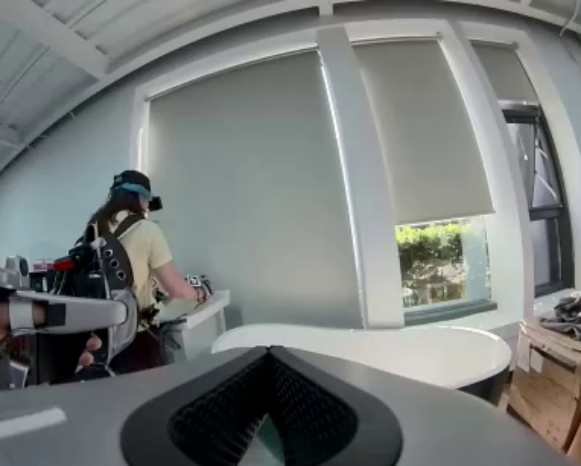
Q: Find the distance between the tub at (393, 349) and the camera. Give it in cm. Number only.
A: 112.1
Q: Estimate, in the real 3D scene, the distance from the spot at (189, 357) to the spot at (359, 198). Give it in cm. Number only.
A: 118.1
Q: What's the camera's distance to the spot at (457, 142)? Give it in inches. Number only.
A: 52.4
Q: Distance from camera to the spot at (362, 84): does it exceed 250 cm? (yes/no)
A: No
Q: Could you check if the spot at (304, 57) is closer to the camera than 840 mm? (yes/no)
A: No
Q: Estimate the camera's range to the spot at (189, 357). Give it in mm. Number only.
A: 889
